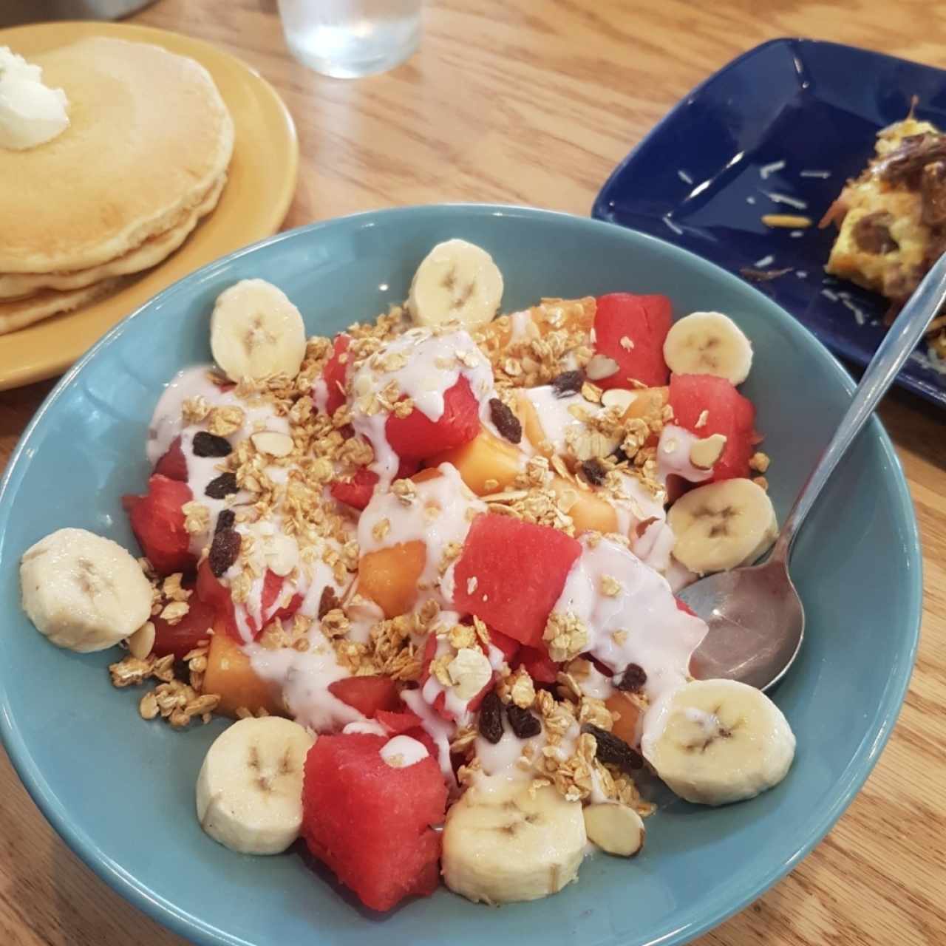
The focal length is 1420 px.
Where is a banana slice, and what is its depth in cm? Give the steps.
Location: (718, 740)
Edges: (644, 733), (794, 750)
Size in the image = √((794 - 644)² + (750 - 733)²) = 151 px
Real size ≈ 3.2 cm
Distance from the camera = focal length × real size / size in the image = 1420 × 3.2 / 151 = 30.1 cm
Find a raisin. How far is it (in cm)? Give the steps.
Location: (614, 749)
Edges: (583, 726), (642, 767)
Size in the image = √((642 - 583)² + (767 - 726)²) = 72 px
Real size ≈ 1.6 cm
Distance from the camera = focal length × real size / size in the image = 1420 × 1.6 / 72 = 31.6 cm
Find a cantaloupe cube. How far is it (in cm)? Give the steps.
Location: (485, 463)
Edges: (431, 461), (522, 465)
Size in the image = √((522 - 431)² + (465 - 461)²) = 91 px
Real size ≈ 2.2 cm
Distance from the camera = focal length × real size / size in the image = 1420 × 2.2 / 91 = 34.3 cm
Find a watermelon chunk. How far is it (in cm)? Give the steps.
Location: (374, 819)
Edges: (328, 736), (415, 895)
Size in the image = √((415 - 328)² + (895 - 736)²) = 181 px
Real size ≈ 3.8 cm
Distance from the camera = focal length × real size / size in the image = 1420 × 3.8 / 181 = 29.8 cm
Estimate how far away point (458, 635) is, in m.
0.31
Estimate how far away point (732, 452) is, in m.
0.36
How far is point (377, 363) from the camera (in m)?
0.35
